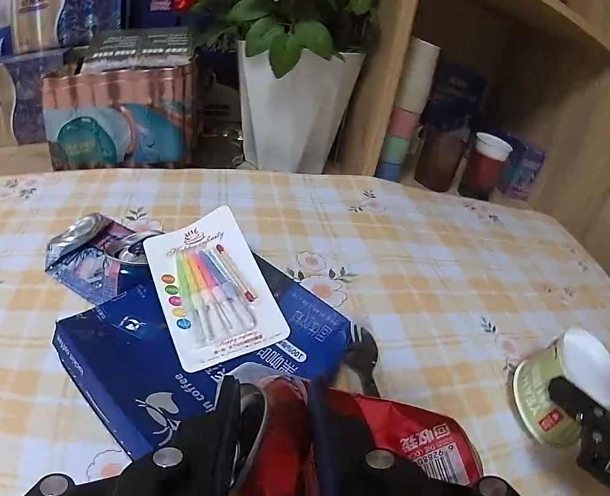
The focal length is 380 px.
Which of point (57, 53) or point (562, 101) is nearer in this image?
point (57, 53)

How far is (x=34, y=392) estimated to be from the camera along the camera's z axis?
0.18m

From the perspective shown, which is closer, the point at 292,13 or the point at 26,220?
the point at 26,220

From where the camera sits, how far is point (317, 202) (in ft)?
1.42

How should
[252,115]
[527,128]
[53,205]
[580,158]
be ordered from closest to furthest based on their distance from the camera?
1. [53,205]
2. [252,115]
3. [580,158]
4. [527,128]

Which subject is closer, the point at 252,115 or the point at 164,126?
the point at 164,126

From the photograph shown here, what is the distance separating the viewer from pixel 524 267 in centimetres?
42.2

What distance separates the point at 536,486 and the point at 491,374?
101mm

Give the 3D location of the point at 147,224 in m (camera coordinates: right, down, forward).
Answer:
(-0.150, -0.025, 0.341)

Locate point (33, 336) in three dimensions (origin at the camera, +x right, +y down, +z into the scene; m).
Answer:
(-0.191, 0.058, 0.212)

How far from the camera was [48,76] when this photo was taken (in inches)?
14.72

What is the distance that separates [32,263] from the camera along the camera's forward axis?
269 millimetres

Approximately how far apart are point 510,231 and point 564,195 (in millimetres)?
238

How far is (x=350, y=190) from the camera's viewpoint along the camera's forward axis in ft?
1.54

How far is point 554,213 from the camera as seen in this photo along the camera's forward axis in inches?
24.67

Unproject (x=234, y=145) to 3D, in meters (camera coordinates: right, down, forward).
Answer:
(-0.110, -0.165, 0.587)

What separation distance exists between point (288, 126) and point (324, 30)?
0.15 metres

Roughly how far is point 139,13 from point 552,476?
0.81 metres

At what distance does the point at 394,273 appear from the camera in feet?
1.15

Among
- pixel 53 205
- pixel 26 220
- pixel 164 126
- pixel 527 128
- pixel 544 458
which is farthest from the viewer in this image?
pixel 527 128

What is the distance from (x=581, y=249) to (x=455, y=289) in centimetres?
38.3

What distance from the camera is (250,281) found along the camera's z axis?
0.25m

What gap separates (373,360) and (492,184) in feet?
1.56
